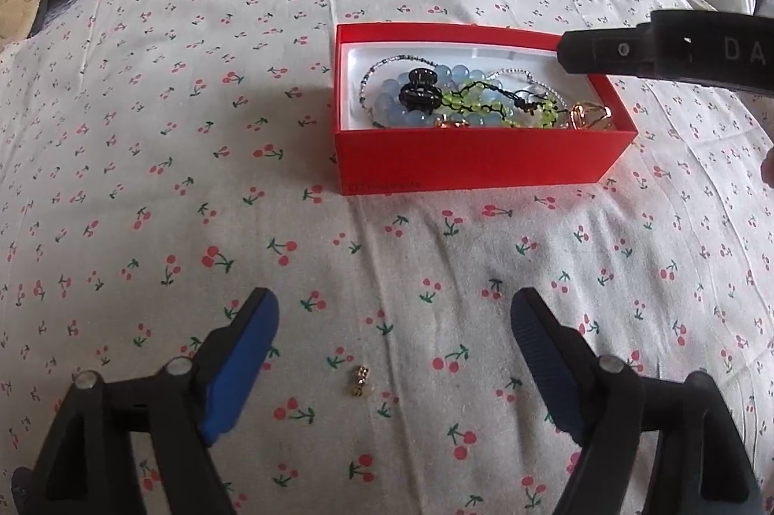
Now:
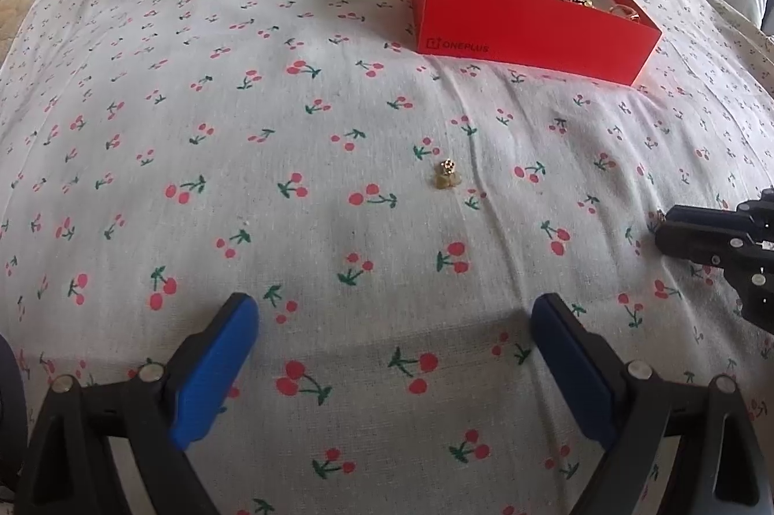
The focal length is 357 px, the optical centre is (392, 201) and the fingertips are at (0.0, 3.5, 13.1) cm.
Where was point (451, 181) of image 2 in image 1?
[364, 392]
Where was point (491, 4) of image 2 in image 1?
[418, 148]
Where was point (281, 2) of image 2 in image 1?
[199, 123]
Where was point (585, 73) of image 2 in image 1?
[542, 181]
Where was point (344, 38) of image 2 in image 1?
[260, 192]
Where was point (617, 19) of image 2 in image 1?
[578, 134]
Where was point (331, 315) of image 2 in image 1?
[270, 508]
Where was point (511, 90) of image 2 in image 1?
[443, 247]
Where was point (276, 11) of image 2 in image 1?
[193, 141]
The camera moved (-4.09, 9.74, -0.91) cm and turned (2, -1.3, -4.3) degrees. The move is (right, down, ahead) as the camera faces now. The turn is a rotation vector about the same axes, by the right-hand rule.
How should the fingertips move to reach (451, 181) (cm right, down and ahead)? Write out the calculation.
In image 1: (364, 392)
Lens distortion: too large to triangulate
Estimated depth ≈ 14.8 cm
Right of the camera = (x − centre x) × depth ÷ focal length = (451 − 392) × 14.8 ÷ 357 = 2.4 cm
Down from the camera = (y − centre y) × depth ÷ focal length = (181 − 201) × 14.8 ÷ 357 = -0.8 cm
Offset = (right, down, depth) − fingertips = (2.4, -0.8, 14.8) − (0.0, 3.5, 13.1) = (2.4, -4.3, 1.7) cm
Between the fingers? no
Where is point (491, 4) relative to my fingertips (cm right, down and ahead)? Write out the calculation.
In image 1: (418, 148)
Lens distortion: too large to triangulate
Estimated depth ≈ 18.2 cm
Right of the camera ≈ 5.8 cm
Down from the camera ≈ -11.7 cm
Offset = (right, down, depth) − fingertips = (5.8, -11.7, 18.2) − (0.0, 3.5, 13.1) = (5.8, -15.2, 5.1) cm
Between the fingers? no
